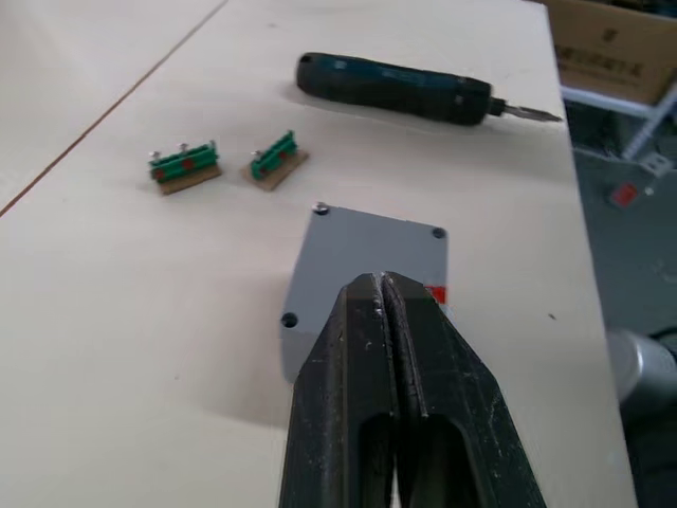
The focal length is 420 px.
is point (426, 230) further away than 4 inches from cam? yes
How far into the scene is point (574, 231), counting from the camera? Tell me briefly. Close to 12.3 inches.
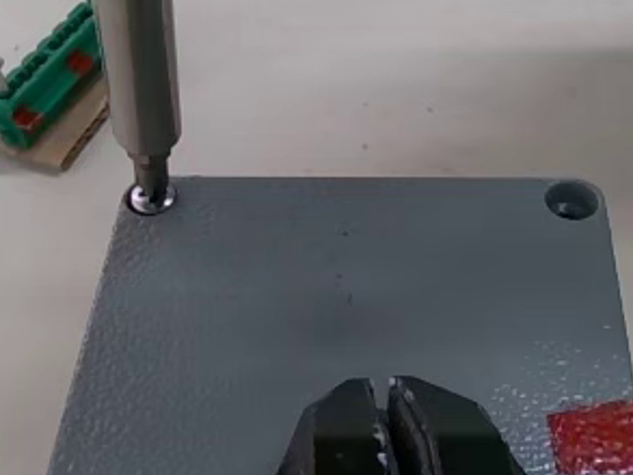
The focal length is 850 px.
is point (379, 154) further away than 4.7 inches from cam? yes
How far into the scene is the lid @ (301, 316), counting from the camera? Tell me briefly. Close to 4.5 inches.
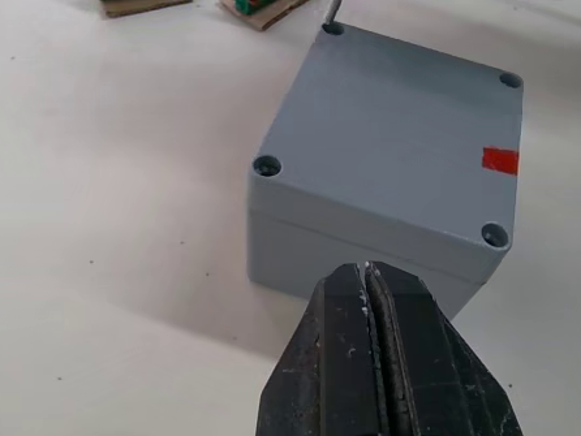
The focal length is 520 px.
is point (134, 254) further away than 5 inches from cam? yes
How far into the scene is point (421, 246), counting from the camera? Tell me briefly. Close to 5.4 inches.
